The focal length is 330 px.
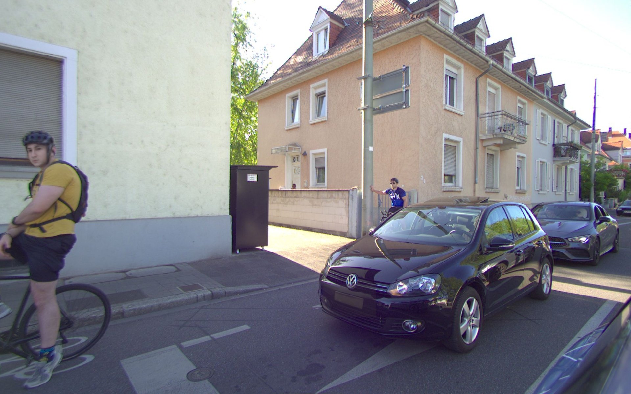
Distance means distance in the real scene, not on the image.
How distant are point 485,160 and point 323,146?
7858 millimetres

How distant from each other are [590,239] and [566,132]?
75.1 feet

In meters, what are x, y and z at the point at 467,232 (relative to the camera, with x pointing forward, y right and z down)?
(4.56, 2.19, 0.53)

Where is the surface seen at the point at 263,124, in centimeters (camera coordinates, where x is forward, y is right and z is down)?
(2052, -303, -418)

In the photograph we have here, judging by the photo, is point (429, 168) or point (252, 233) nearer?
point (252, 233)

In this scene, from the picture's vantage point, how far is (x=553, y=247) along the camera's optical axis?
737 centimetres

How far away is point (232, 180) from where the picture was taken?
7477 millimetres

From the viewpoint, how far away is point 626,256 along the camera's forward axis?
8083 mm

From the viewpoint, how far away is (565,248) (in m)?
7.25

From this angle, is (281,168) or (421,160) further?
(281,168)

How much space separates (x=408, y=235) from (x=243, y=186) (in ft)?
13.1

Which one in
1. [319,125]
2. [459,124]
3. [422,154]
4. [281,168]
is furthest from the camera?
[281,168]

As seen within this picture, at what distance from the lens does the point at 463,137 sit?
14270mm

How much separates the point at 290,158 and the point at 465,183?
9153mm

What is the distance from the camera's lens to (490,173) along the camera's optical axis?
54.9ft

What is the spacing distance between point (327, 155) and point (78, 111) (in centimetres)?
1149

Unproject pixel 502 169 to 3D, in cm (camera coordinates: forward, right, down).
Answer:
(1704, 1001, -117)

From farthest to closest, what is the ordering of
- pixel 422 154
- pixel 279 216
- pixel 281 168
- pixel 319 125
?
pixel 281 168, pixel 319 125, pixel 279 216, pixel 422 154

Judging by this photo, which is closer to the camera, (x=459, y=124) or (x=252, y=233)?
(x=252, y=233)

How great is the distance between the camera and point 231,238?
7.17 meters

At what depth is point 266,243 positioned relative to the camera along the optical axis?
8638mm

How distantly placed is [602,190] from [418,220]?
37485 millimetres

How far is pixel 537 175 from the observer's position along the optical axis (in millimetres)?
20843
